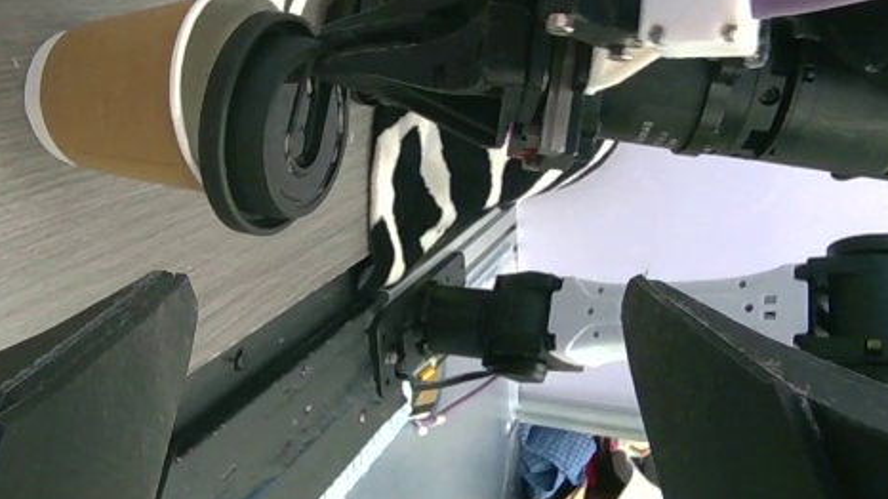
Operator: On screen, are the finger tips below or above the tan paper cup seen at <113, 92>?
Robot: In the photo, the finger tips are below the tan paper cup seen at <113, 92>.
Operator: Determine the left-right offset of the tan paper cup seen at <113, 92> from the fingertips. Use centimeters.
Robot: 11.2 cm to the left.
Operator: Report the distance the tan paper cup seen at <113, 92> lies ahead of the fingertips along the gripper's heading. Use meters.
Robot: Still 0.125 m.
